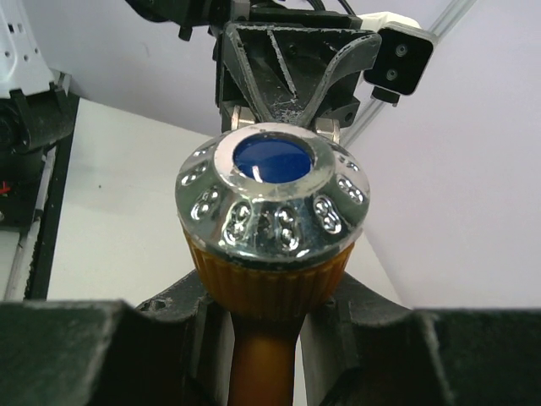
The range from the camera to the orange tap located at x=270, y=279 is 68 millimeters.
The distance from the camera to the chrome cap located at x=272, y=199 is 69 millimeters.
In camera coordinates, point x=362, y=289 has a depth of 86 millimeters.
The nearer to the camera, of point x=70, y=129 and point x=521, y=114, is point x=70, y=129.
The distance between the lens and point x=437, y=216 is 746 millimeters.
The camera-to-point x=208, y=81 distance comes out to 759 millimeters.
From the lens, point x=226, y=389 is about 89 millimeters away.
